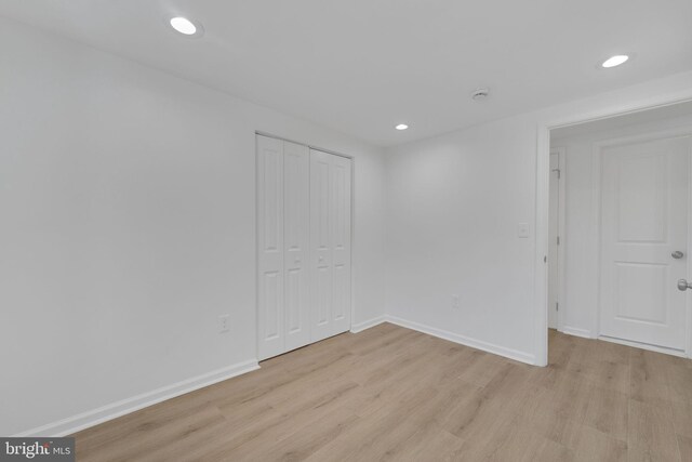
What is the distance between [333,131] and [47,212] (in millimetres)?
2401

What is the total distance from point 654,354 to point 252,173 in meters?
4.12

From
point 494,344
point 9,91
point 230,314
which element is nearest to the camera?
point 9,91

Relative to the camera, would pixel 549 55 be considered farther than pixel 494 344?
No

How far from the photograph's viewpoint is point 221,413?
1.86 metres

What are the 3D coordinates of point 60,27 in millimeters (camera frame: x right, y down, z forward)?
(-1590, -1130, 1571)

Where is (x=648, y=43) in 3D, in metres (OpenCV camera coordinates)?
(1.76, -1.09, 1.65)

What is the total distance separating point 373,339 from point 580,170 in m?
2.99

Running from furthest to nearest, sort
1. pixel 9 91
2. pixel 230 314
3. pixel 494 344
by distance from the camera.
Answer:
pixel 494 344 > pixel 230 314 > pixel 9 91

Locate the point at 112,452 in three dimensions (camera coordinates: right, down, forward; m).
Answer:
(-1.25, 1.19, 1.52)

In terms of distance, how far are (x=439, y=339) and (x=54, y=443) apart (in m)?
3.09

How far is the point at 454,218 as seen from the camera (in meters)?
3.12

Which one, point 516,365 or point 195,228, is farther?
point 516,365

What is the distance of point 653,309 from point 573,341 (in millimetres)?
767

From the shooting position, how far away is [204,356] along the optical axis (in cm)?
217

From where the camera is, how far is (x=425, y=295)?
3363mm

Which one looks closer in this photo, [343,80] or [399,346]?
[343,80]

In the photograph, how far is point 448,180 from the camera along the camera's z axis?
318 cm

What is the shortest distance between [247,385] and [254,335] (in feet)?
1.30

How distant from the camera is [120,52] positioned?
178cm

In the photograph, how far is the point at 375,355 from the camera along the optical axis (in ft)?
9.00

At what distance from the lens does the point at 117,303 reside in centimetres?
181

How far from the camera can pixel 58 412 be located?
162 cm
